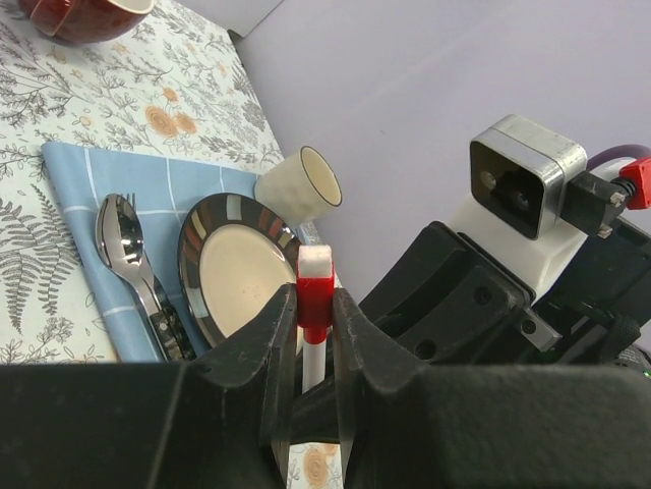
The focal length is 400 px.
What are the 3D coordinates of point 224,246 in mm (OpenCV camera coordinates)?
(-97, -2, 415)

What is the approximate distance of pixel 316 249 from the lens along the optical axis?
0.135m

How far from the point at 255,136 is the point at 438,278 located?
1.592ft

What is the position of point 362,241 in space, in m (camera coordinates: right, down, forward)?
(0.074, -0.010, 0.660)

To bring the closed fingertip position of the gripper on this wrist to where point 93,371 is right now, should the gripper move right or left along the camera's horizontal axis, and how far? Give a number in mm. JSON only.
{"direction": "left", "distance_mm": 18}

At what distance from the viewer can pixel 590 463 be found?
29mm

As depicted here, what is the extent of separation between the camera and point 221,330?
35.8 centimetres

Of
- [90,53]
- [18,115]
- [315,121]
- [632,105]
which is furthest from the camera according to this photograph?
[315,121]

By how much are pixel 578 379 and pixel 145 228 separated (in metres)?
0.361

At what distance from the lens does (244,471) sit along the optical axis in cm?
5.9

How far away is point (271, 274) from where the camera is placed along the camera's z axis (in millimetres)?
461

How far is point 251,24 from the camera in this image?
71.2 centimetres

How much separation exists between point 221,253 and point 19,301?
7.27 inches

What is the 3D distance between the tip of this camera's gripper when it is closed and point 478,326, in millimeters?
70

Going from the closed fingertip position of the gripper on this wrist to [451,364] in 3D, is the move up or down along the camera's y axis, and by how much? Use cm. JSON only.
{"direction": "down", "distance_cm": 3.3}

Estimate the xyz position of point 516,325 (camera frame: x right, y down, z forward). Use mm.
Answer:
(86, 33, 172)

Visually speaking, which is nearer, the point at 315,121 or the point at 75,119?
the point at 75,119

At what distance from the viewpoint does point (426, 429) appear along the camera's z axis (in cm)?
3.2

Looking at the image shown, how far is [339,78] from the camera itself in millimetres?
656

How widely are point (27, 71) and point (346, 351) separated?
38.1cm

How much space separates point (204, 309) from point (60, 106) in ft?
0.699

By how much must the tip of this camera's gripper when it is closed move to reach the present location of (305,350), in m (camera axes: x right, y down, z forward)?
(-0.003, 0.022, 0.006)

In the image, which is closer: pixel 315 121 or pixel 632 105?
pixel 632 105

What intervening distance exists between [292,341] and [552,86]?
577mm

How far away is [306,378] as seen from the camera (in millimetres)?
166

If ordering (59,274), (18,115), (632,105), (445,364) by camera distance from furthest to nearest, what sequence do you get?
(632,105) > (18,115) > (59,274) > (445,364)

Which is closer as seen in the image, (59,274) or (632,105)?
(59,274)
